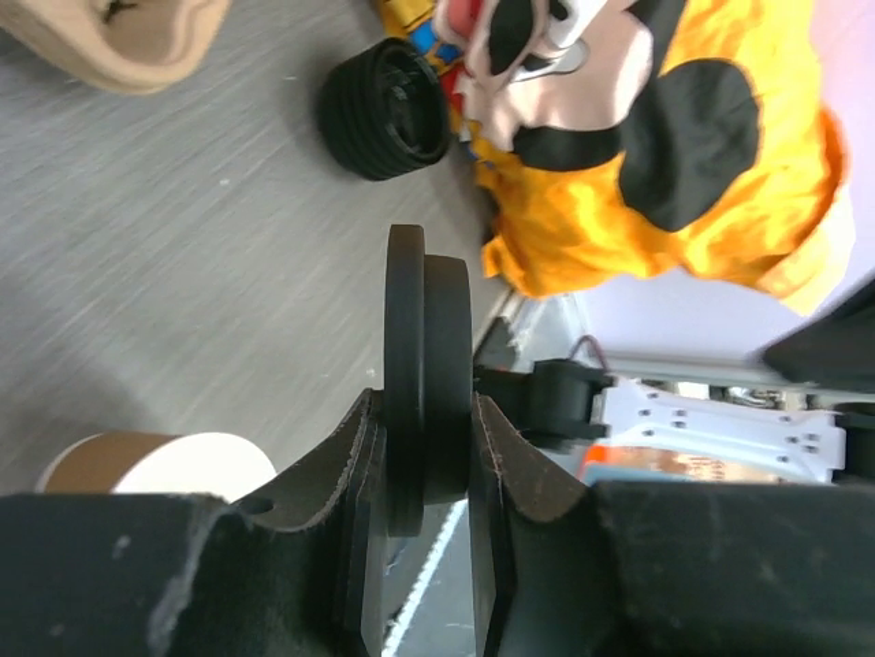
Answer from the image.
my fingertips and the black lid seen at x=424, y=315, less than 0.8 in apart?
no

